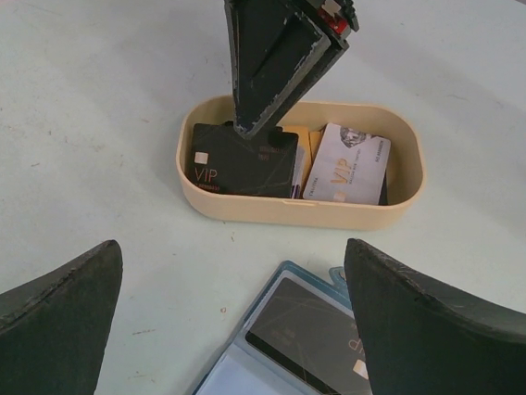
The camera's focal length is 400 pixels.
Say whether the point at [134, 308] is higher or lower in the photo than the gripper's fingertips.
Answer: lower
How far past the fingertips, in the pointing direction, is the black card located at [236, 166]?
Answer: around 14.2 cm
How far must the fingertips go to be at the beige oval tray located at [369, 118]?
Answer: around 23.7 cm
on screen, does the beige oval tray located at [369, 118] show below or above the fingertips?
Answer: above
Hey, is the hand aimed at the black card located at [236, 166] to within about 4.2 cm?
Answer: no
